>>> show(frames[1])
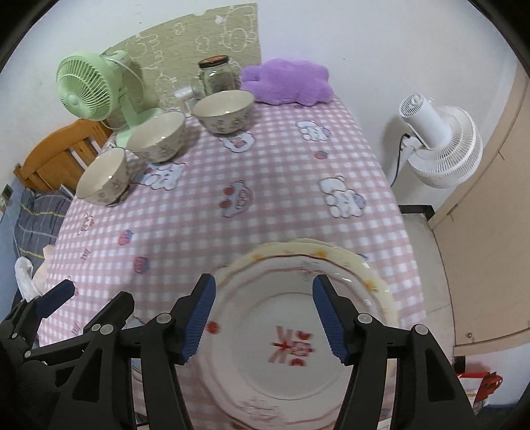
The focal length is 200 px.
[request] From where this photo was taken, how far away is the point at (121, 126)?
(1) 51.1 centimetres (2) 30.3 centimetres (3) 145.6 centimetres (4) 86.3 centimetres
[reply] 1
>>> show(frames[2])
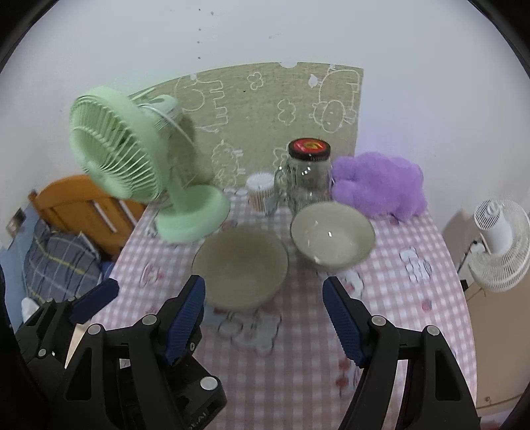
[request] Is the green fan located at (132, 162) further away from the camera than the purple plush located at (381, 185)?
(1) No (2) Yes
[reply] 1
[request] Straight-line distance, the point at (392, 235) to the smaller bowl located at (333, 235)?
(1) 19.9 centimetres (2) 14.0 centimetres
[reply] 2
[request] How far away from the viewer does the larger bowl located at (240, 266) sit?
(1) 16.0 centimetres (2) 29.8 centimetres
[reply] 2
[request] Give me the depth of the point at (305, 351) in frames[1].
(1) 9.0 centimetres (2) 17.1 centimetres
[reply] 2
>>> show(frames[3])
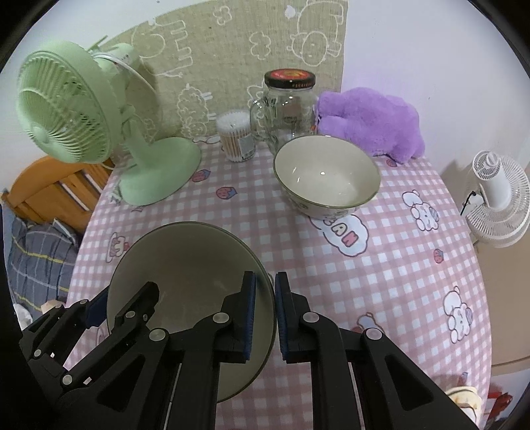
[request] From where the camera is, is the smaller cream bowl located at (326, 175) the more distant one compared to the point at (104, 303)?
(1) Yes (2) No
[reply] 1
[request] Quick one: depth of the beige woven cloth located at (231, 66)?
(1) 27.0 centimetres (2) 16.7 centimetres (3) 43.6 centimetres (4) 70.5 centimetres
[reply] 1
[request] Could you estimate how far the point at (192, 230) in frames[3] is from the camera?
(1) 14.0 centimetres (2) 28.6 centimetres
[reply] 1
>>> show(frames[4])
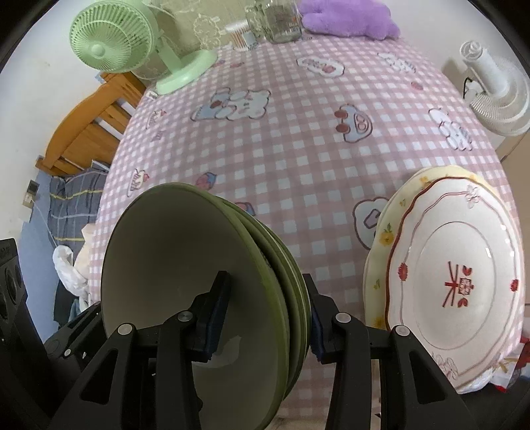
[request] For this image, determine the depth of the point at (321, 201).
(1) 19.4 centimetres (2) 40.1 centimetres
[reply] 1
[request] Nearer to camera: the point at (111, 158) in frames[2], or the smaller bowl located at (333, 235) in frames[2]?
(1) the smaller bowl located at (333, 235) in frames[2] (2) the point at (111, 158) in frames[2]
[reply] 2
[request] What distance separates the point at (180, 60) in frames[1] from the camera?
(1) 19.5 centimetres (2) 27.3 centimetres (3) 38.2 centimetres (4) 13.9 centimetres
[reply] 3
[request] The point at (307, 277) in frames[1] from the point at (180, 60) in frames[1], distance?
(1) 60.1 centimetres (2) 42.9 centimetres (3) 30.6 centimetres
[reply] 1
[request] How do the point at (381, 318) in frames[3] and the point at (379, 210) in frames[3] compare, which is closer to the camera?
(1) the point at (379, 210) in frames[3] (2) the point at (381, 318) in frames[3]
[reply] 2
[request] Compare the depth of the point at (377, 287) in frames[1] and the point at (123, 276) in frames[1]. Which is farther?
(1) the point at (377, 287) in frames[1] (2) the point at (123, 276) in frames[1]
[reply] 2
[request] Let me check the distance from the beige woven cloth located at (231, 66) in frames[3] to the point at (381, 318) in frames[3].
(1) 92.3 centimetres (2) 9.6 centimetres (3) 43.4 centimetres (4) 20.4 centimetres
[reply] 3
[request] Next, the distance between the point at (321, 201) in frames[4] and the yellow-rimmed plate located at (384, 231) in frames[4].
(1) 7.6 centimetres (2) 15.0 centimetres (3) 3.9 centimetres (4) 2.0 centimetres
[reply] 1
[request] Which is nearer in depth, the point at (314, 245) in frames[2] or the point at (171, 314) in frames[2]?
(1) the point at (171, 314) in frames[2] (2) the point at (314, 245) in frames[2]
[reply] 1
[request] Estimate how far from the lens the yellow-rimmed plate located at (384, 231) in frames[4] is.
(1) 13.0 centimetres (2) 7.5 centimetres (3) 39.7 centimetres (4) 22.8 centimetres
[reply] 1
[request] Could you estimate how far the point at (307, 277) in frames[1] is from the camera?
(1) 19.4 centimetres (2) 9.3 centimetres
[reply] 1
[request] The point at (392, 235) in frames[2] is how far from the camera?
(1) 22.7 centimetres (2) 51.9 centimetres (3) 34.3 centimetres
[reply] 3
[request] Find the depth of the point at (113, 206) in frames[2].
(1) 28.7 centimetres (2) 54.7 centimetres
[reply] 2
